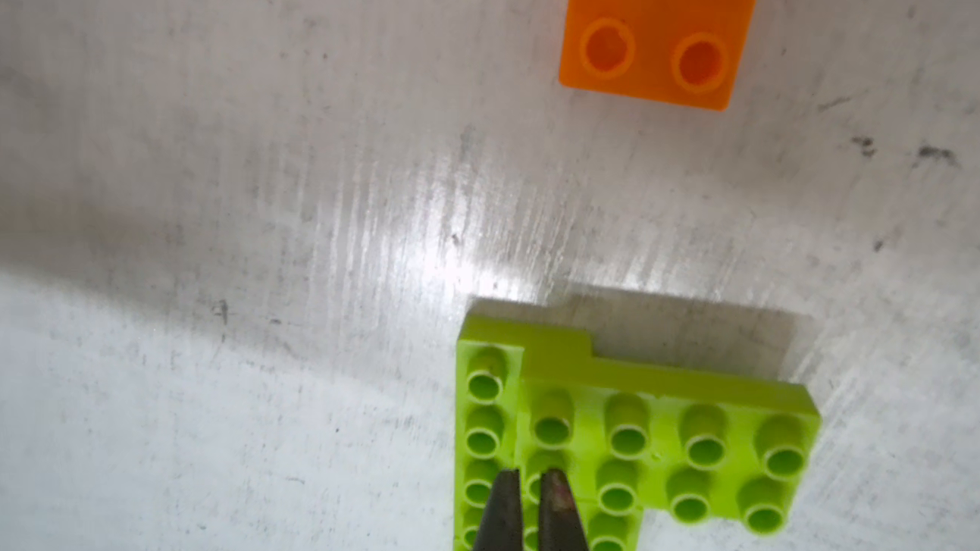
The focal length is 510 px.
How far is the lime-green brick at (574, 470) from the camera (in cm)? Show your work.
True span ≈ 7.8 cm
Edges: (456, 449), (789, 509)
Span in pixels = sqrt((789 - 456)^2 + (509 - 449)^2) = 338 px
Distance = focal length * true span / span in pixels = 510 * 7.8 / 338 = 11.8 cm
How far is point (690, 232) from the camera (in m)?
0.119
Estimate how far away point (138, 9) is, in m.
0.108
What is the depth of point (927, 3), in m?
0.098
